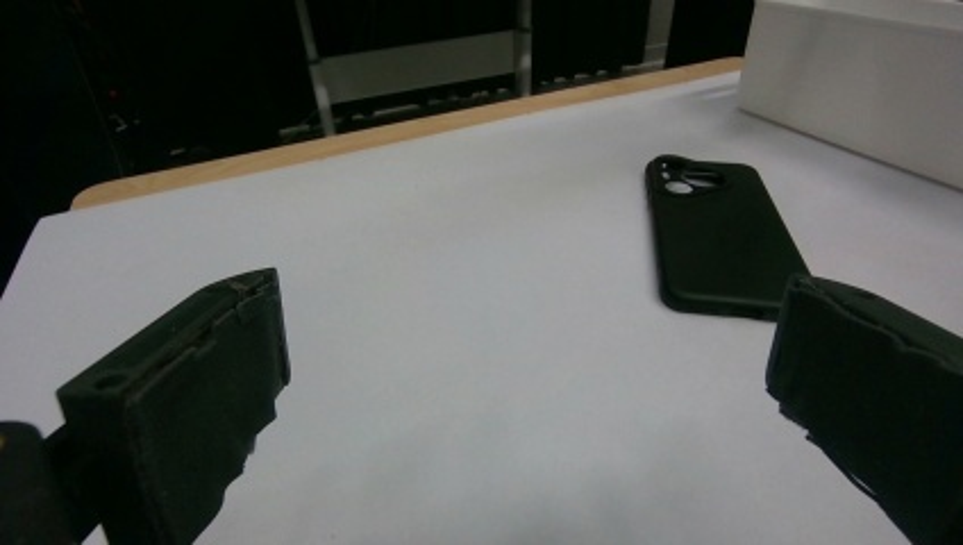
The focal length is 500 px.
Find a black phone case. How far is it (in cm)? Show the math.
Pixel: (727, 255)
Opposite edges: (656, 231), (794, 244)
Span in pixels = sqrt((794 - 656)**2 + (244 - 231)**2) = 139 px
Physical span ~ 7.6 cm
Depth = focal length * physical span / span in pixels = 500 * 7.6 / 139 = 27.3 cm
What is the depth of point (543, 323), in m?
0.246
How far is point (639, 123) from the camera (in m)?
0.447
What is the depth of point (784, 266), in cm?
26.0
